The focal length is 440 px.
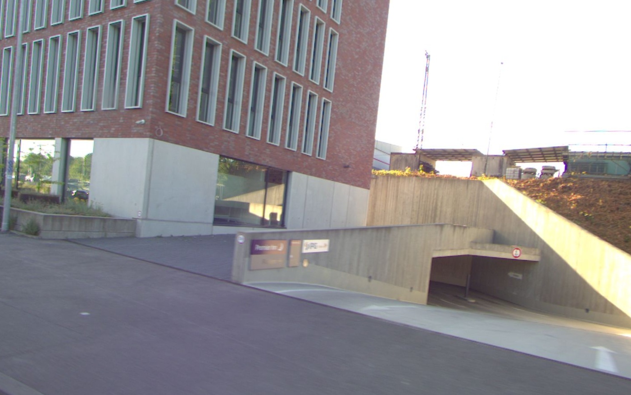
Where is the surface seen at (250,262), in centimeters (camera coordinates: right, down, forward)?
(-133, 128, 896)

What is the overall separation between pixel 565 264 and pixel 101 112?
23.3 meters

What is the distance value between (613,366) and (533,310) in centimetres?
2066

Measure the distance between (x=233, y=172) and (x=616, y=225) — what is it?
23629 mm

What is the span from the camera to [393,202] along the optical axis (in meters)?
35.7

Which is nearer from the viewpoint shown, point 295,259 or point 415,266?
point 295,259

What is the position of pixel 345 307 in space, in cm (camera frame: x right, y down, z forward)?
(52, 186, 775)

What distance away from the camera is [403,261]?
1635 cm

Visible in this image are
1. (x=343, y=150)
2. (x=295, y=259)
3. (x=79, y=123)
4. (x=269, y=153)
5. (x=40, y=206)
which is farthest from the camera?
(x=343, y=150)

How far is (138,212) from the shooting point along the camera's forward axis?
1435 cm

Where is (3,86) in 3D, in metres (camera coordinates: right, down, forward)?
(-14.19, -4.85, 20.15)

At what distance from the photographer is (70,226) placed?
12.6 m

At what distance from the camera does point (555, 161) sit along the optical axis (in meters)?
43.8

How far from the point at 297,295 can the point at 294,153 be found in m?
13.5

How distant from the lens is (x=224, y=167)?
21.3m

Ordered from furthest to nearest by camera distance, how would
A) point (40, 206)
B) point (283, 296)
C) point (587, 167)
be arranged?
point (587, 167), point (40, 206), point (283, 296)

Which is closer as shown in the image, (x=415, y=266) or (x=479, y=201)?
(x=415, y=266)

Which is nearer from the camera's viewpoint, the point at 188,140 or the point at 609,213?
the point at 188,140

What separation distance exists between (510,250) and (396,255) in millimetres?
12635

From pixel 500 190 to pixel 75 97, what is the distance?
25.3 m

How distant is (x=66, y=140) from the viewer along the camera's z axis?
57.0ft

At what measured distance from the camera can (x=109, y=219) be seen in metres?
13.5

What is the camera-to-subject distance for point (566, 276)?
23655mm
